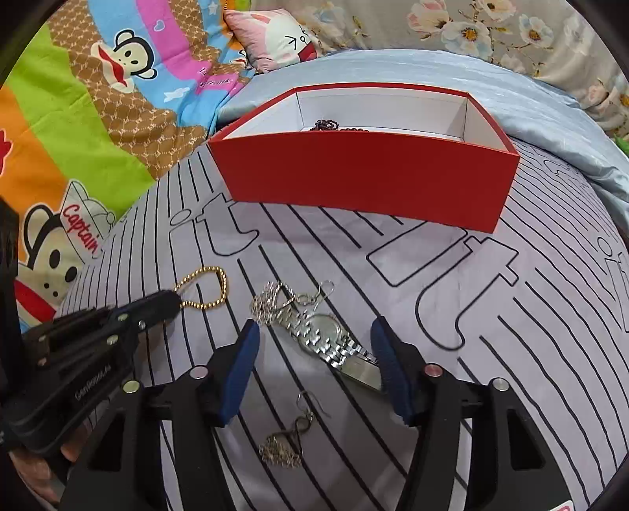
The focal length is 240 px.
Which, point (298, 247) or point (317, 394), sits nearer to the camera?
point (317, 394)

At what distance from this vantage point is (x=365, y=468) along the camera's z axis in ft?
0.26

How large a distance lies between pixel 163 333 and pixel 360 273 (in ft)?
0.46

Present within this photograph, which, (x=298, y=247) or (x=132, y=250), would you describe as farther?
(x=132, y=250)

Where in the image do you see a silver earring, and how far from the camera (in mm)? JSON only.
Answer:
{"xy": [271, 303], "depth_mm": 143}

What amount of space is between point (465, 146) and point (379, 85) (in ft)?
0.64

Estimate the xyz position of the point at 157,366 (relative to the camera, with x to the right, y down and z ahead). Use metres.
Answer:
(-0.107, 0.068, 0.128)

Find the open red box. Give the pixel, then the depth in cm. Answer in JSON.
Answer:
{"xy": [366, 185], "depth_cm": 15.5}

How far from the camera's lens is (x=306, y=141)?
142 millimetres

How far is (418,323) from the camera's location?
4.72 inches

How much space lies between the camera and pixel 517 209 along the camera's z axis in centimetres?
15.1

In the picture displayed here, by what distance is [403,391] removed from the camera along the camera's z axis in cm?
7.1

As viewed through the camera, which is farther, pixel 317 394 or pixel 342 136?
pixel 342 136

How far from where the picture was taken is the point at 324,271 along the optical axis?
151 mm

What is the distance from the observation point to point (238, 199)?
215 millimetres

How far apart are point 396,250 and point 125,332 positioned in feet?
0.56

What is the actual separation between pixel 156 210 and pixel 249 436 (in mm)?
266

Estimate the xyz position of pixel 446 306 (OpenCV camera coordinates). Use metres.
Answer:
(0.073, 0.023, 0.122)

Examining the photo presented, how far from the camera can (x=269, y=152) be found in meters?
0.16

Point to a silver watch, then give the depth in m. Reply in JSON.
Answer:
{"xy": [326, 340], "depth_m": 0.122}

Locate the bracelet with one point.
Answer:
(205, 287)
